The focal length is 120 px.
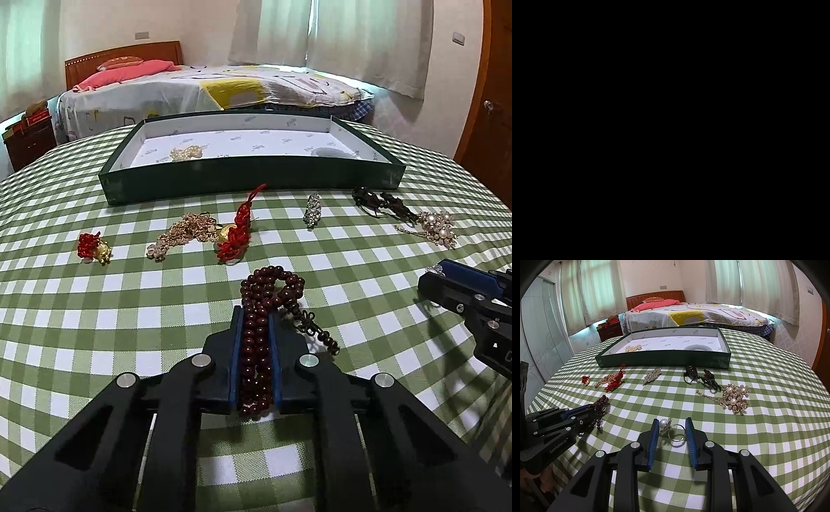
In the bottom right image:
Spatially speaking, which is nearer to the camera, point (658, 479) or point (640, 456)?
point (640, 456)

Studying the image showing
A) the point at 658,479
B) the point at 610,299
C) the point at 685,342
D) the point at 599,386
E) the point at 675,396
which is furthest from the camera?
the point at 610,299

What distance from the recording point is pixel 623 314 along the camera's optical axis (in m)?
1.908

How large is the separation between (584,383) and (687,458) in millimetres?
284

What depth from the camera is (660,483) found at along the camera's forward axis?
0.090 metres

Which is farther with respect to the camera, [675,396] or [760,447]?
[675,396]

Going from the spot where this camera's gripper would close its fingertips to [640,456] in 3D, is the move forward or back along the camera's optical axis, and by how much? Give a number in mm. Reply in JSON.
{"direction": "back", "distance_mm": 60}

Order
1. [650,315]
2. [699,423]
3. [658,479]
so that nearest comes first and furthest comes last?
[658,479], [699,423], [650,315]

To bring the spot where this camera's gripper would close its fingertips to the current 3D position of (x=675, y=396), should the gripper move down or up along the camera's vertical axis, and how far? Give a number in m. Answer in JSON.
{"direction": "up", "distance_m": 0.032}

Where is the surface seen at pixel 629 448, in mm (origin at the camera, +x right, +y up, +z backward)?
(-30, -39, -73)

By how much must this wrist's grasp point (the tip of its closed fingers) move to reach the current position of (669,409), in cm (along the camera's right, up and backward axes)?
(-0.4, 1.4, -2.9)

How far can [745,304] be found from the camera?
107.4 cm

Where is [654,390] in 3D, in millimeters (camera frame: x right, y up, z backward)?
(-27, 4, -190)

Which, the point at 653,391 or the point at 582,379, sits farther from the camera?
the point at 582,379

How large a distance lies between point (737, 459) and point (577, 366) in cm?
53.8

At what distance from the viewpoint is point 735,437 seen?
0.115 m

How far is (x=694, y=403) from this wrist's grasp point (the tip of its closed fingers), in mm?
48

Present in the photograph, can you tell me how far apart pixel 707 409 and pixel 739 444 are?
2.47 inches

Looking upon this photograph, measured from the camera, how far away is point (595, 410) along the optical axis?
148 mm

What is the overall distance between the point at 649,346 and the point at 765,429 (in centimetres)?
34.7

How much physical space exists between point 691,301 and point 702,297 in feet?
1.303

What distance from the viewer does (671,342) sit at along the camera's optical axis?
34.0 centimetres

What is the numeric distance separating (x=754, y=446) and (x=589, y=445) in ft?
0.681

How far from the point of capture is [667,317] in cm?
53.7

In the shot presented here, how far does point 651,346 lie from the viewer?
33.1cm

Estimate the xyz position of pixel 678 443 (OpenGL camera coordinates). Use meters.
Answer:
(0.008, -0.055, -0.122)

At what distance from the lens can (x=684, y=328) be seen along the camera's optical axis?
14.17 inches
